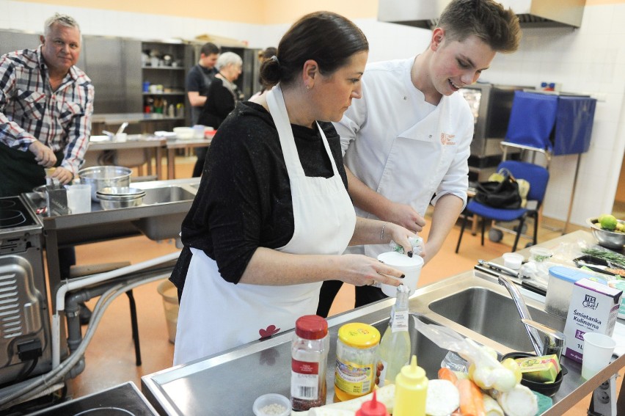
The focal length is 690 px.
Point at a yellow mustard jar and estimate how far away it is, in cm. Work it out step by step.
Pixel: (356, 360)
Edges: (350, 399), (361, 323)
Apparent size = √((361 − 350)² + (399 − 323)²) = 77 px
Actual size ≈ 15.4 cm
Depth = focal length × actual size ÷ apparent size = 690 × 15.4 ÷ 77 = 138.0 cm
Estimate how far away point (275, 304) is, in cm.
168.0
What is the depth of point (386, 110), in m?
2.036
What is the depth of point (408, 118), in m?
2.040
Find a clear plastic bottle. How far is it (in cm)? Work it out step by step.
Pixel: (395, 339)
Edges: (389, 382), (404, 285)
Apparent size = √((404 − 389)² + (382 − 285)²) = 98 px
Actual size ≈ 20.7 cm
Depth = focal length × actual size ÷ apparent size = 690 × 20.7 ÷ 98 = 145.7 cm
